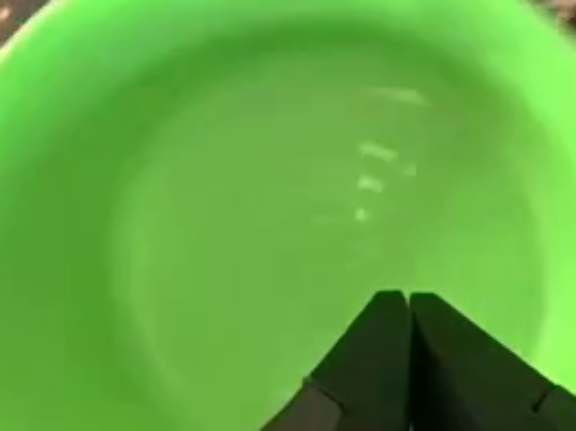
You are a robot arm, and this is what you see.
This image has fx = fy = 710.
Judging from the image, how far is pixel (436,230) from pixel (537,399), in centimeters? 7.0 cm
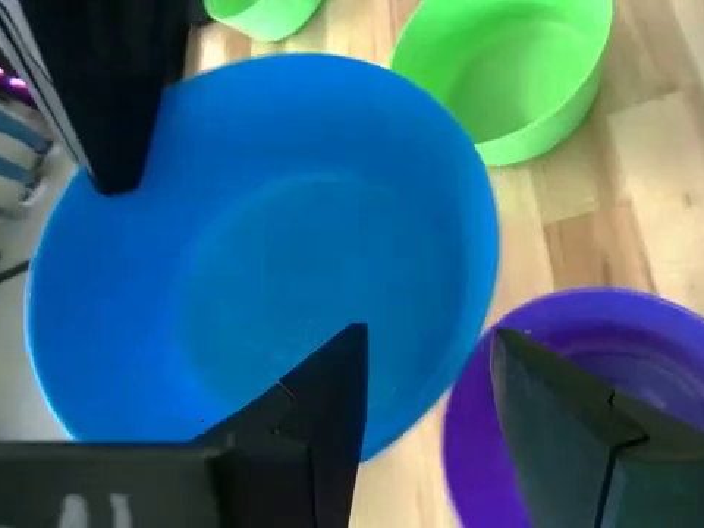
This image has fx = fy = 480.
Judging from the image, how far is the purple mini bowl located at (643,365) from pixel (203,38), in centimeters? 51.6 cm
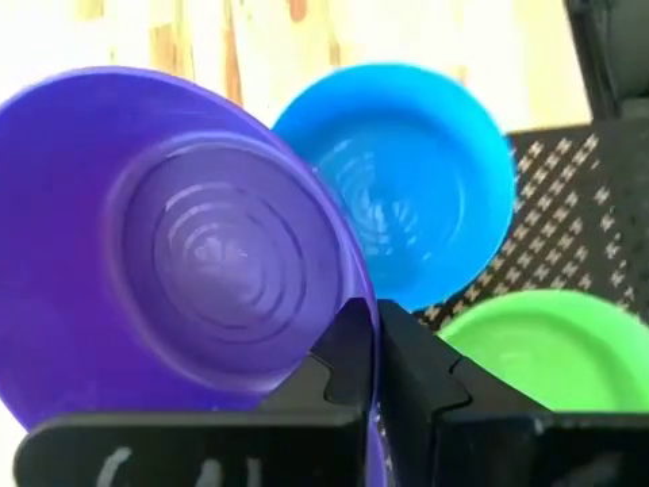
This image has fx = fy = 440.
Judging from the image, how far is the blue bowl located at (409,177) from pixel (571,272), in centimeters? 11.5 cm
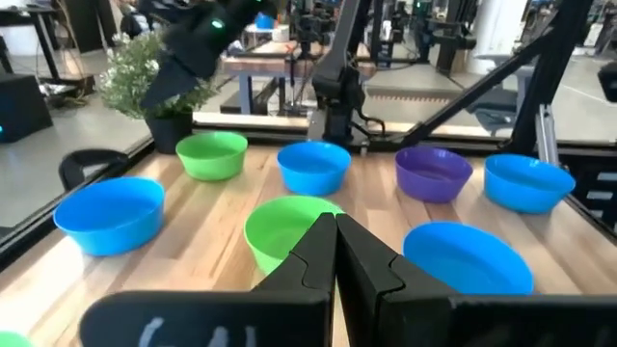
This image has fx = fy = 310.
Judging from the image, how far is the green bowl located at (288,229) from pixel (211,88), in centimeters? 31.9 cm
